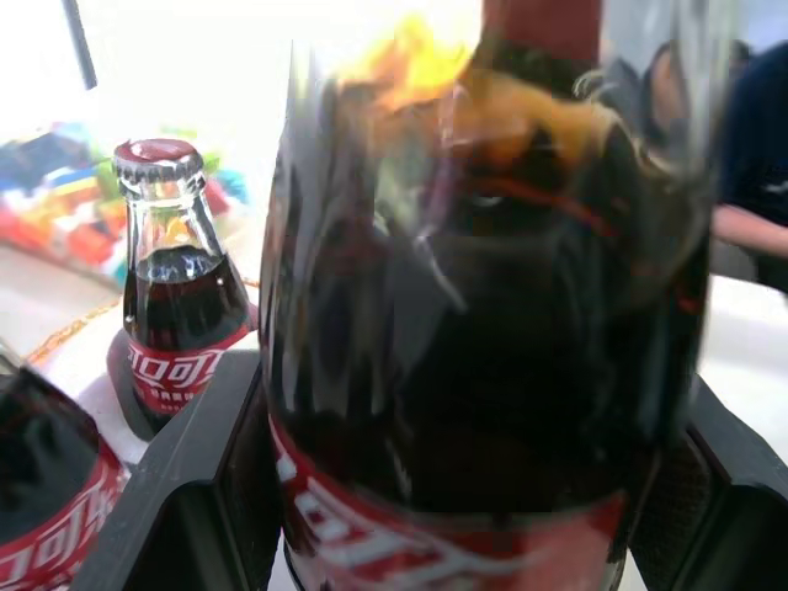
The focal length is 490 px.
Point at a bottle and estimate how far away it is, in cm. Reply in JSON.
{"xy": [185, 296], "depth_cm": 19.1}
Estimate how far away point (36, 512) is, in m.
0.137
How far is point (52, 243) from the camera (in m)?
0.388
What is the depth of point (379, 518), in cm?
5.6
